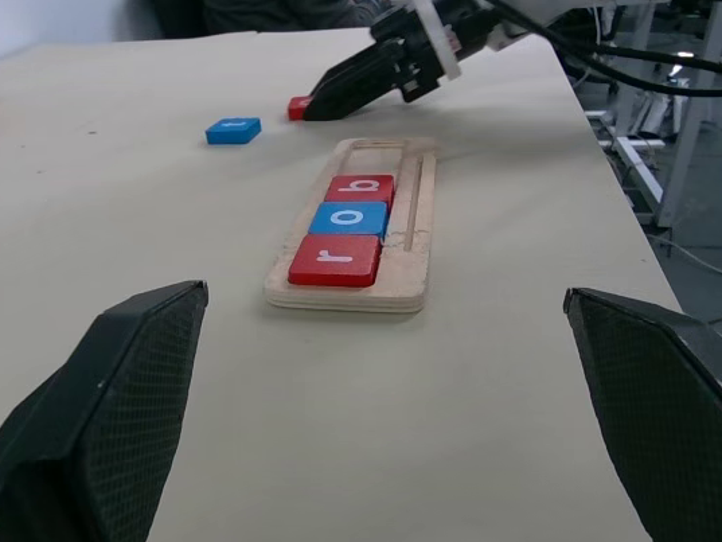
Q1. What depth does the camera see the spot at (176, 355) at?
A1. Looks like 0.085 metres.

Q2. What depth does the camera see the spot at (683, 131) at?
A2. Looks like 1.355 metres.

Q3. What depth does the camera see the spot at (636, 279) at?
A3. Looks like 0.204 metres.

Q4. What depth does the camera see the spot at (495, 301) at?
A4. Looks like 0.196 metres.

